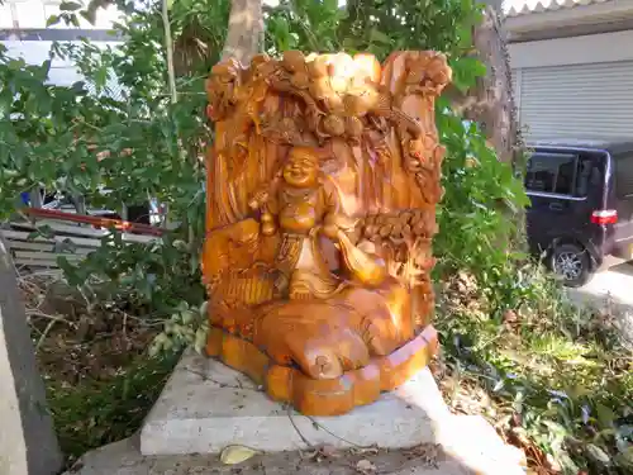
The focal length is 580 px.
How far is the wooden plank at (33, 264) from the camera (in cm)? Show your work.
Edge pixels: (14, 262), (57, 264)
Actual span ~ 33.4 cm
Span in pixels = sqrt((57 - 14)**2 + (264 - 262)**2) = 43 px
Distance = focal length * actual span / span in pixels = 580 * 33.4 / 43 = 450.5 cm
